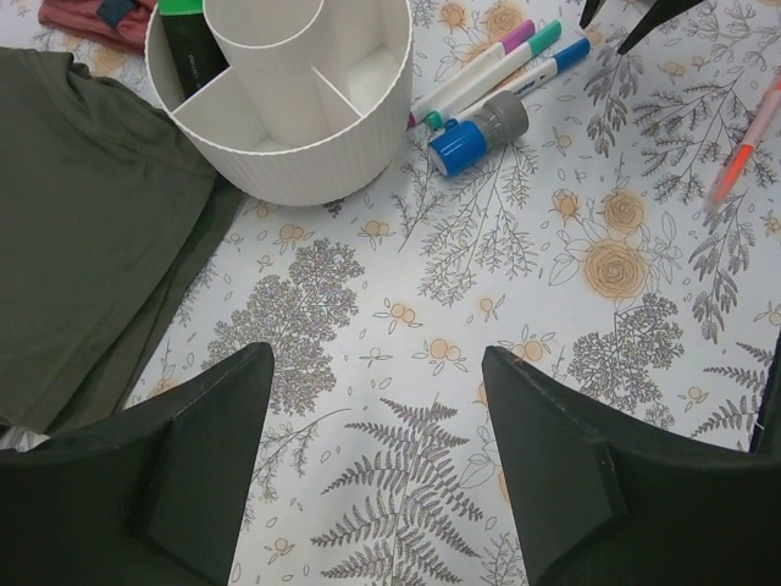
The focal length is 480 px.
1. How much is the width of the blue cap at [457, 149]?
0.035 m
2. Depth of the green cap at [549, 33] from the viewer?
0.347 m
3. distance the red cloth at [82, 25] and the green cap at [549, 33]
0.356 m
